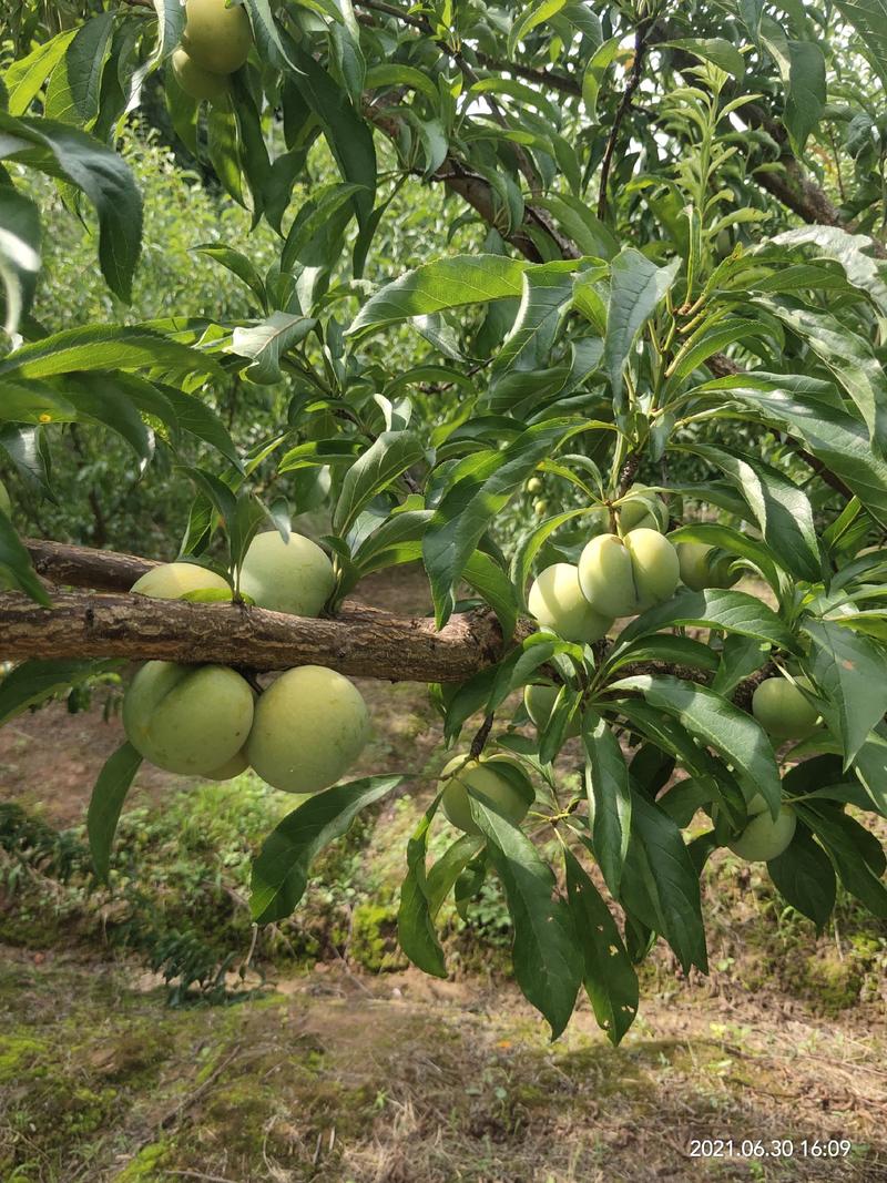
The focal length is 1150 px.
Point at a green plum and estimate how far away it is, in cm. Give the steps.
Position in the image: (187, 716)
Endpoints: (123, 709), (252, 722)
Apparent span = √((252 - 123)² + (722 - 709)²) = 130 px
Real span ≈ 4.6 cm
Distance = focal length × real span / apparent span = 1150 × 4.6 / 130 = 40.7 cm
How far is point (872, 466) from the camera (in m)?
0.40
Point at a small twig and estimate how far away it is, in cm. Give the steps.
Position in the image: (621, 113)
Endpoints: (598, 215), (648, 19)
Apparent span = √((648 - 598)² + (215 - 19)²) = 202 px
Real span ≈ 11.7 cm
Distance = focal length × real span / apparent span = 1150 × 11.7 / 202 = 66.6 cm
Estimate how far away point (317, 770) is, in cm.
43.6
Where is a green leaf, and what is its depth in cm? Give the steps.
Position in the image: (533, 919)
Endpoints: (472, 794), (562, 1030)
Apparent span = √((562 - 472)² + (1030 - 794)²) = 253 px
Real span ≈ 10.0 cm
Distance = focal length × real span / apparent span = 1150 × 10.0 / 253 = 45.5 cm
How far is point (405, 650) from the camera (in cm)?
44.5
